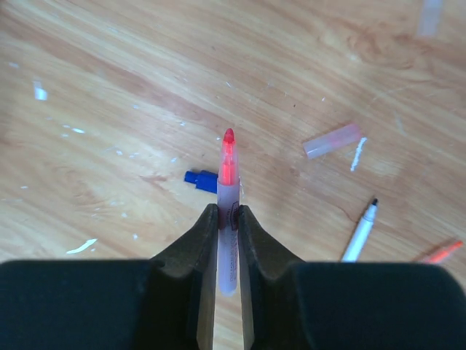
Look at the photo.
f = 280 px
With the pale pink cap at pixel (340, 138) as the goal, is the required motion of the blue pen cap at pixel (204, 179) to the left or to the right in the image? right
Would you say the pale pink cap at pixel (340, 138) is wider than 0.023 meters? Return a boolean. False
